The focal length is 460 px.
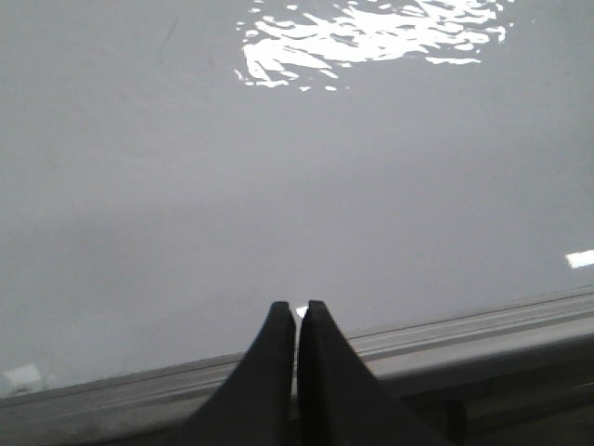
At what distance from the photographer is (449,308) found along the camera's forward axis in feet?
0.570

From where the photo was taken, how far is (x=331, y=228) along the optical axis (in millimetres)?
177

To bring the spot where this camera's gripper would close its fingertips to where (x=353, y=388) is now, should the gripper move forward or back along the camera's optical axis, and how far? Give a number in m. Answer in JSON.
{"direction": "back", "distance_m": 0.041}

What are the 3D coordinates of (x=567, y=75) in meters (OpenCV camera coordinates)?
(0.113, -0.054, 0.193)

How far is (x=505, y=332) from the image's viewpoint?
0.565 ft

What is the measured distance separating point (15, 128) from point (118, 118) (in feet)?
0.124

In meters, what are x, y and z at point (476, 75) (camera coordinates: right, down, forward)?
(0.074, -0.053, 0.191)

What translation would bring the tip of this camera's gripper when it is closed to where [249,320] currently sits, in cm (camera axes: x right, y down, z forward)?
(-1.7, 0.9, 5.2)

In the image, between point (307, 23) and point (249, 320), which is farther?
point (307, 23)

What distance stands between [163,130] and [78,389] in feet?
0.320

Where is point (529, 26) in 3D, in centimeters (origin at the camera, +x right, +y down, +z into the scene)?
(9.8, -7.5, 19.6)

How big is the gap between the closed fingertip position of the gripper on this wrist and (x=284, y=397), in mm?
44

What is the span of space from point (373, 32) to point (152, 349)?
15.1cm

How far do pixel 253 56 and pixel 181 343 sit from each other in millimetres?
115

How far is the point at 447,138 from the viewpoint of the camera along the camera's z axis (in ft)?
0.610

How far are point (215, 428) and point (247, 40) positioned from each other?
0.518ft

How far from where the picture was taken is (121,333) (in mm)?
165

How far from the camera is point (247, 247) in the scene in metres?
0.173

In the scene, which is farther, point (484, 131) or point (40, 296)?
point (484, 131)

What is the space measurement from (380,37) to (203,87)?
0.248ft

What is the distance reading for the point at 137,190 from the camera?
175 millimetres

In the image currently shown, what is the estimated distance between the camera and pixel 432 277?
0.175 metres

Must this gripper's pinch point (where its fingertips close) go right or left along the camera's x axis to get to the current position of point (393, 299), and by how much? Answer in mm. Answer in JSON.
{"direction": "right", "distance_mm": 36}

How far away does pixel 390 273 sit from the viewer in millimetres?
175
